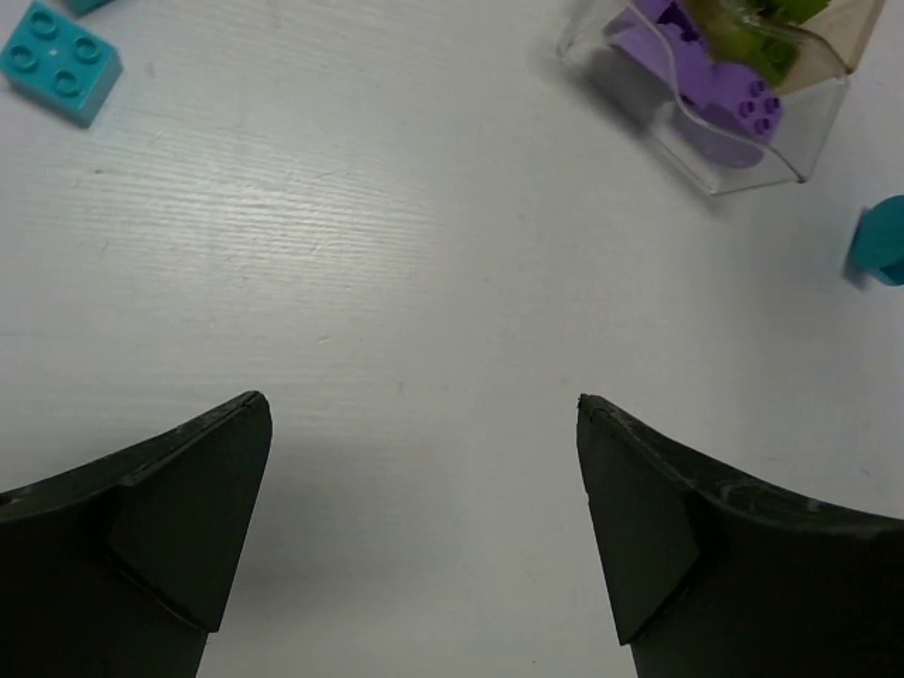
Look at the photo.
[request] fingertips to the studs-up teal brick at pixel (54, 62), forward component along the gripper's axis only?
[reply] Something like 14.2 centimetres.
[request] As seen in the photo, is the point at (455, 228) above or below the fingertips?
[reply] In the photo, the point at (455, 228) is above the fingertips.
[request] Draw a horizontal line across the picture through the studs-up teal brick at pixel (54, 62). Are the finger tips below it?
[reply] Yes.
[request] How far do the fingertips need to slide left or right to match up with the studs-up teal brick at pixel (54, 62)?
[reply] Around 15.0 centimetres left.
